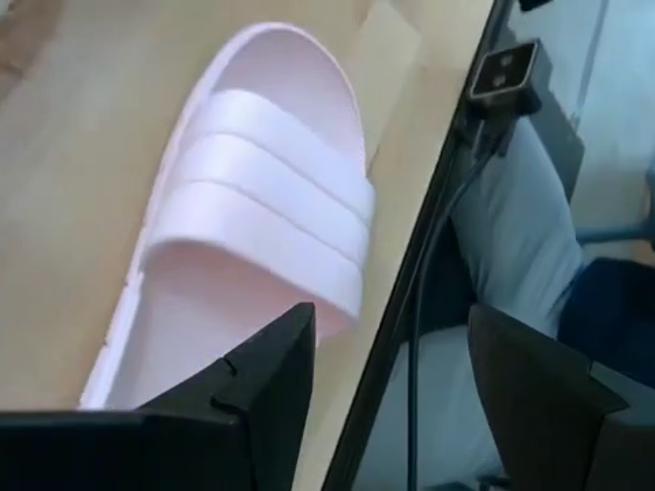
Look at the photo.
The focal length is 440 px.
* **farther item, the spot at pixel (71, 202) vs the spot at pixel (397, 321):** the spot at pixel (397, 321)
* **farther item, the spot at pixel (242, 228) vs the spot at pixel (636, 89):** the spot at pixel (636, 89)
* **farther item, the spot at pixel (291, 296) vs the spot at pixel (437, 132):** the spot at pixel (437, 132)
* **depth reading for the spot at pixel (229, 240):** 6 in
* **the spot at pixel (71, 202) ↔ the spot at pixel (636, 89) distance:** 134 in
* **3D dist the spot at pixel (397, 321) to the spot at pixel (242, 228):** 6 in
